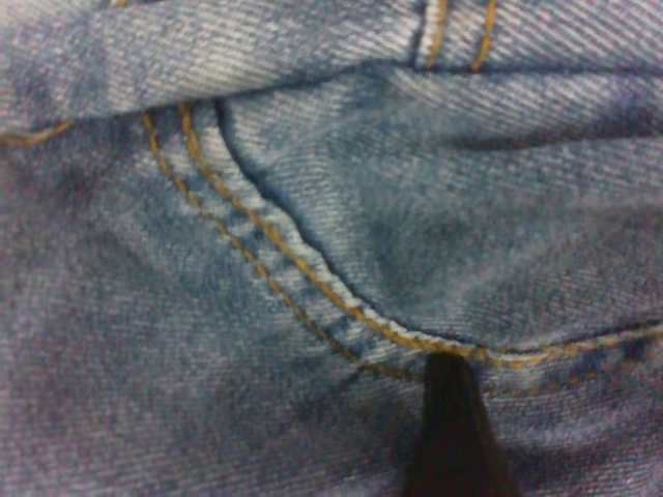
[request] Which is closer to where the photo was taken from, point x=427, y=463 or point x=471, y=387?
[reply] point x=427, y=463
[request] Could you tell me how far apart point x=447, y=479 and point x=427, y=463 really are (centimeters)?
[reply] approx. 0.5 centimeters
[request] Measure point x=471, y=387 to point x=642, y=387, straight line. Answer in centimeters.
[reply] approx. 3.4 centimeters
[request] Farther one, point x=447, y=479 or point x=642, y=387?
[reply] point x=642, y=387
